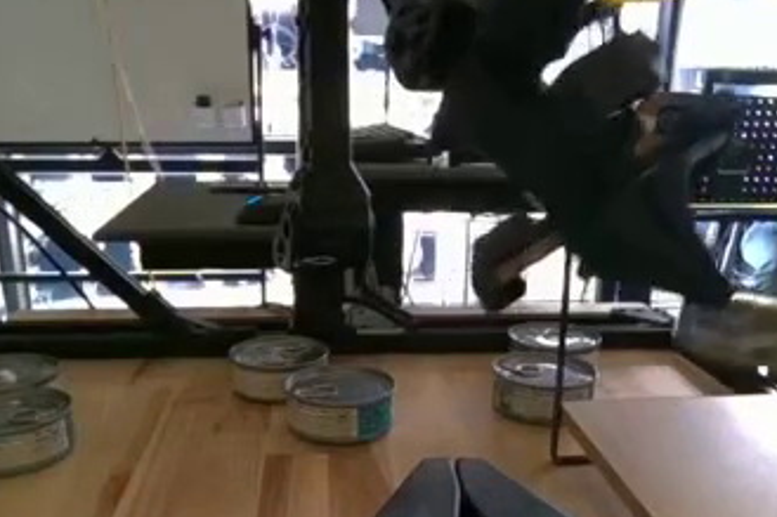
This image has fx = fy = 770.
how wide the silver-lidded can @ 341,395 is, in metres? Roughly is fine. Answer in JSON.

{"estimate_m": 0.08}

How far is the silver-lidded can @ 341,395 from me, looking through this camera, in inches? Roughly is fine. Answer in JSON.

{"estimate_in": 23}

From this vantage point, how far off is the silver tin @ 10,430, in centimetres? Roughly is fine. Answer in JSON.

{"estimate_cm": 52}

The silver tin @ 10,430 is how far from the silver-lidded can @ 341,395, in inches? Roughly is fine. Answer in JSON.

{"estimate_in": 9}

